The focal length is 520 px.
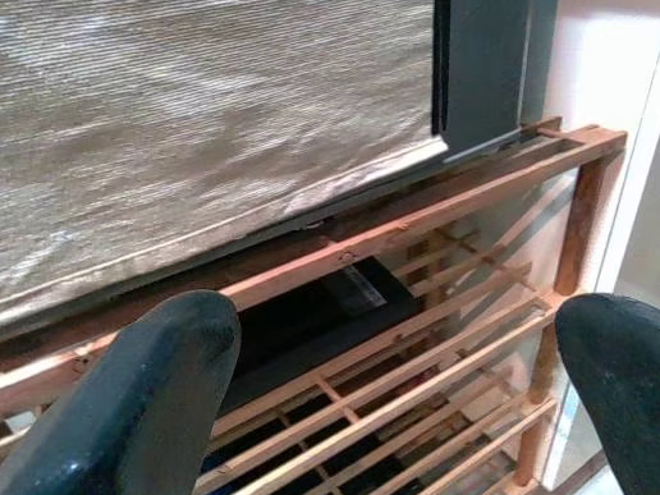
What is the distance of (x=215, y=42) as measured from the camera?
24.4cm

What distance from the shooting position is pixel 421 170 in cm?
35.8

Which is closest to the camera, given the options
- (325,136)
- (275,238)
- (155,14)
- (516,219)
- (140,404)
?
(140,404)

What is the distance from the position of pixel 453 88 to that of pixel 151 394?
1.036ft

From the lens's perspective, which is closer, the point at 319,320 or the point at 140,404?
the point at 140,404

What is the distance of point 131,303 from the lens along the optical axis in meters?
0.301

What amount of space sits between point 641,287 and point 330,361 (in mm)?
380

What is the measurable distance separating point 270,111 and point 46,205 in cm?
11.3

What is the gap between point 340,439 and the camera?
1.272 feet

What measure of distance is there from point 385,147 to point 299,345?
202 millimetres

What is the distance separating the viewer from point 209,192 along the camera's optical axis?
276 millimetres

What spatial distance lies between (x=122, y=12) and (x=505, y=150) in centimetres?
29.6

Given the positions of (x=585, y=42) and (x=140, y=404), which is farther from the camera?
(x=585, y=42)

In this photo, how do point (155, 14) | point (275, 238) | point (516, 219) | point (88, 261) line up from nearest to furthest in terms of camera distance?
point (155, 14), point (88, 261), point (275, 238), point (516, 219)

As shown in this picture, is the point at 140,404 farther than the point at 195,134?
No

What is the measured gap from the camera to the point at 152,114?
24.4 cm

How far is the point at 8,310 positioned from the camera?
25.5 centimetres

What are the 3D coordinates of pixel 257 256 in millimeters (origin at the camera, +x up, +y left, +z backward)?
(-6, 45, -332)

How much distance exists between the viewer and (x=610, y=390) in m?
0.080

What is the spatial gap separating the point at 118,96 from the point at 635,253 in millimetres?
497

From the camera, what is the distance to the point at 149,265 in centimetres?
28.1

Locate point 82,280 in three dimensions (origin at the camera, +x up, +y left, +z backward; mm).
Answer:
(-17, 122, -265)

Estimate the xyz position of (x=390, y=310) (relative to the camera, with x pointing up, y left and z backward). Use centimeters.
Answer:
(-6.0, -5.8, -49.6)
